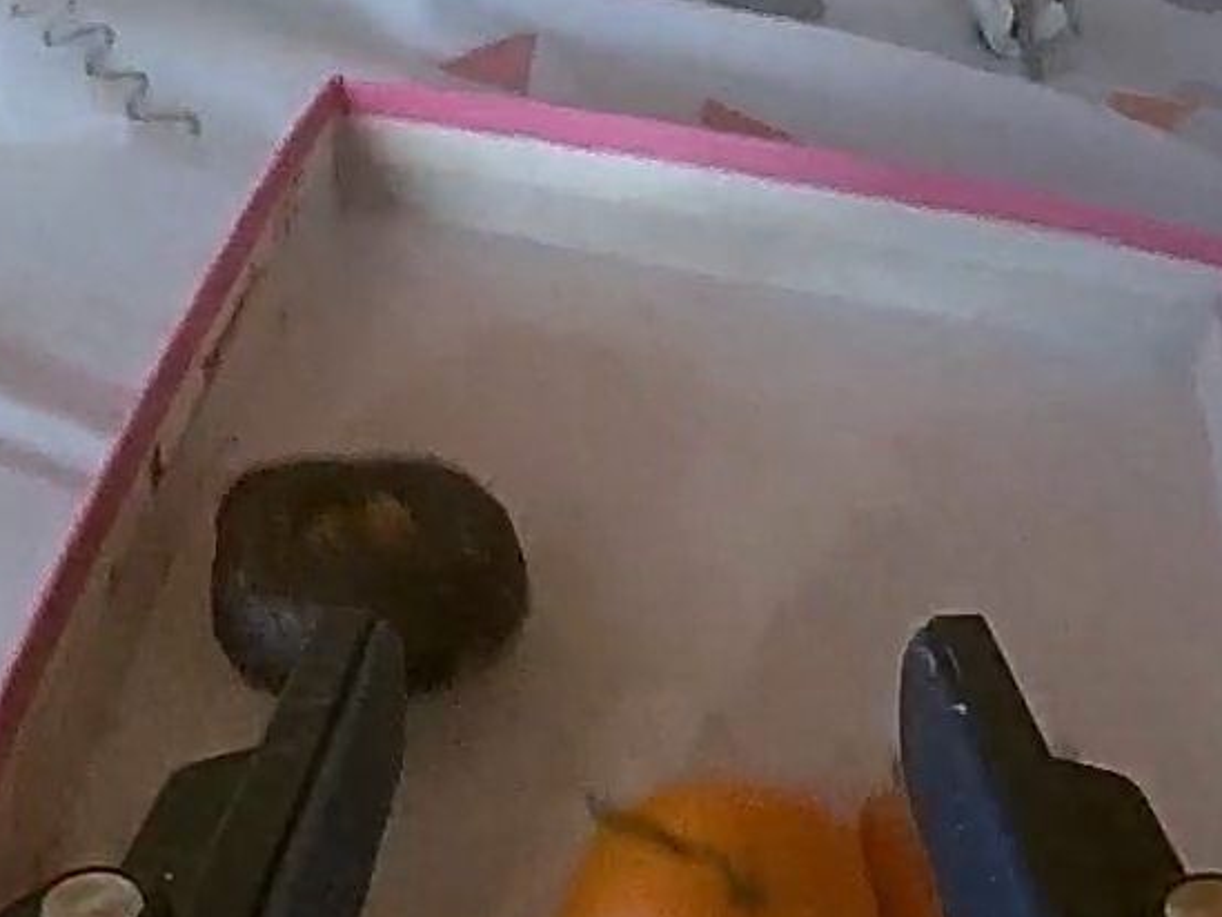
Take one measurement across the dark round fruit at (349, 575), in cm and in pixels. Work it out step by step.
Actual size: about 4.4 cm
Edges: (212, 575), (528, 575)
Size in the image = 528 - 212 = 316 px
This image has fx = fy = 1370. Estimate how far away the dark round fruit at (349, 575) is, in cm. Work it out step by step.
Distance = focal length * actual size / size in the image = 1370 * 4.4 / 316 = 19.1 cm
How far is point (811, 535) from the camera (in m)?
0.227
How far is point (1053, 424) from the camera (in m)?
0.251
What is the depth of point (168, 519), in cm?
20.2
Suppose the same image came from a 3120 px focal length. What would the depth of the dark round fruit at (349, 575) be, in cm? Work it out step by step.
Distance = focal length * actual size / size in the image = 3120 * 4.4 / 316 = 43.4 cm
